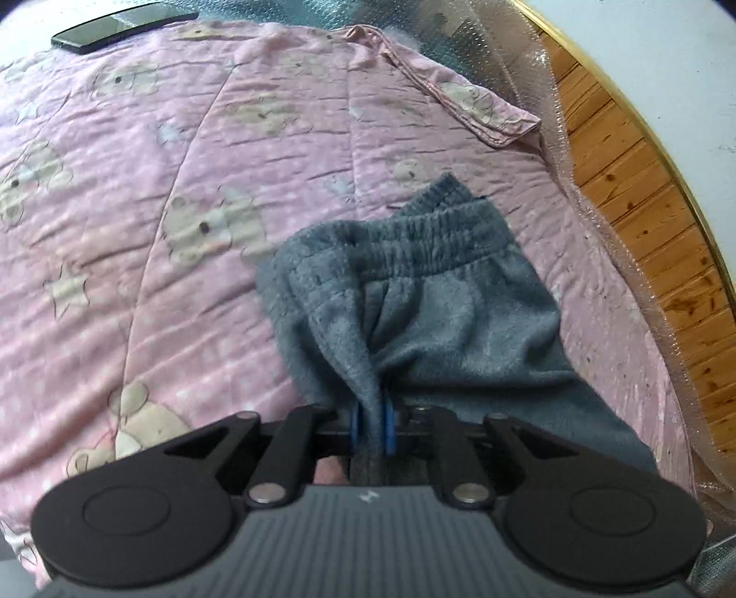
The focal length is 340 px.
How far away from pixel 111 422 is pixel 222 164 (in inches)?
5.91

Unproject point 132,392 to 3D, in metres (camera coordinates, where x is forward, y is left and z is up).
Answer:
(0.110, 0.095, -0.028)

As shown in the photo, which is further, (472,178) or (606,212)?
(606,212)

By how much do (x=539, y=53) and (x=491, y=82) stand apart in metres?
0.119

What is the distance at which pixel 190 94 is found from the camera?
0.179 meters

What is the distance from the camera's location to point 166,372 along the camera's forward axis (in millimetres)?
120

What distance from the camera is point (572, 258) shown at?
346 mm

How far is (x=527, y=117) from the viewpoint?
0.413 m

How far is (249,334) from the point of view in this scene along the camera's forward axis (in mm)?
146

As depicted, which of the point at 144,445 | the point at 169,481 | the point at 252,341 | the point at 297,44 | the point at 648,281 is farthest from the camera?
the point at 648,281

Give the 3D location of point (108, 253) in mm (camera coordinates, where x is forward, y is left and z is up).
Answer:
(120, 120, 31)

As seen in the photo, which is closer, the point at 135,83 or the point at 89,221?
the point at 89,221

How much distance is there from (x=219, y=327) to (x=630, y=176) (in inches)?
25.88

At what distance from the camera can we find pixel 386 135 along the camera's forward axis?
0.262m

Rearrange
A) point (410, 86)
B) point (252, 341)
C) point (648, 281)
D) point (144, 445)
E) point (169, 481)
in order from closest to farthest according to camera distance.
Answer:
point (169, 481)
point (144, 445)
point (252, 341)
point (410, 86)
point (648, 281)

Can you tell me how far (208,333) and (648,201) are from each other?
676 millimetres

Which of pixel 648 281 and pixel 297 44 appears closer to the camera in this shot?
pixel 297 44

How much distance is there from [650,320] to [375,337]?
630mm

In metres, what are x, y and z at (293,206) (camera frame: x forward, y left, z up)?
(0.187, 0.046, 0.067)

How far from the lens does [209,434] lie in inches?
3.21

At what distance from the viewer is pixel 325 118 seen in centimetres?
23.3

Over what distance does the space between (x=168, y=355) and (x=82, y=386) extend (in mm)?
41

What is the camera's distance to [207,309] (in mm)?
140
